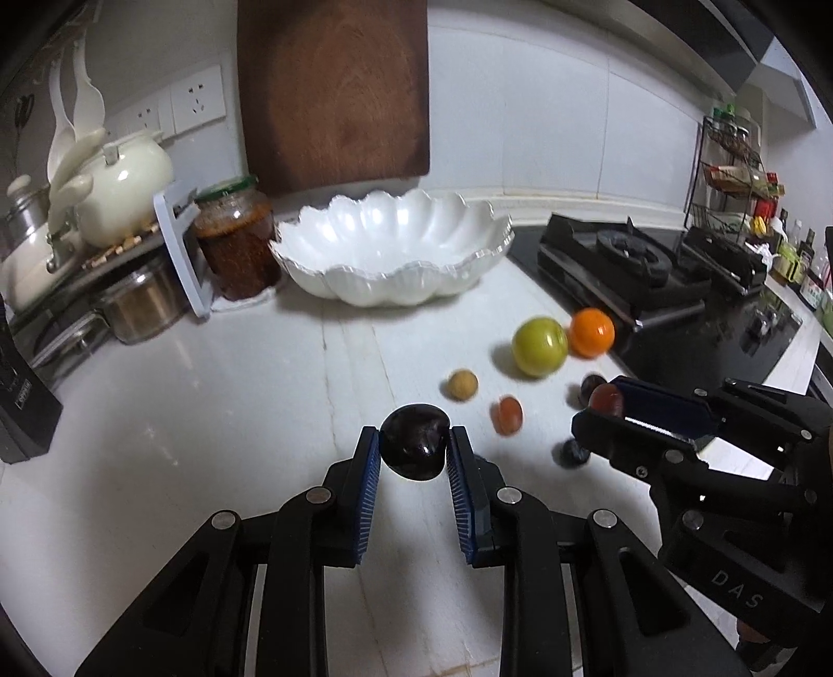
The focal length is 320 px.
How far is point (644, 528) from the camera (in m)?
0.147
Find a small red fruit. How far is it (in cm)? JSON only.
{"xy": [507, 415], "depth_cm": 21.3}
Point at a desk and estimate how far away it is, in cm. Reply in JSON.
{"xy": [155, 415], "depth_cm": 23.0}
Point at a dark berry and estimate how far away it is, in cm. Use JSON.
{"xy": [571, 453], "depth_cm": 18.7}
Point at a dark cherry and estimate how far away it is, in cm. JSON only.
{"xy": [415, 449], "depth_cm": 10.9}
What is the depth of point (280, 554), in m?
0.056
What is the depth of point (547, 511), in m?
0.070
